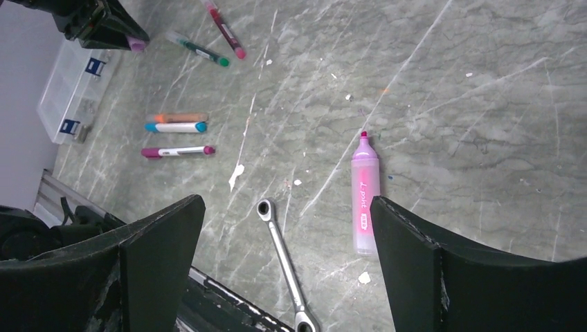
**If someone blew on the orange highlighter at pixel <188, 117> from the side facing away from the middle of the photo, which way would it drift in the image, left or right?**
right

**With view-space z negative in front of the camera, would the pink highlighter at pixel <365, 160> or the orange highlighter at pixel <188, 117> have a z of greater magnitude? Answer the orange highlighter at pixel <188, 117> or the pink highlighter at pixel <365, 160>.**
the orange highlighter

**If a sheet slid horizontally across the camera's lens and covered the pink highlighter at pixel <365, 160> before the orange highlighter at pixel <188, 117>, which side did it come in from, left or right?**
right

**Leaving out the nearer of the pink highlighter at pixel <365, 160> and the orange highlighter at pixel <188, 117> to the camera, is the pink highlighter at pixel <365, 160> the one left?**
no

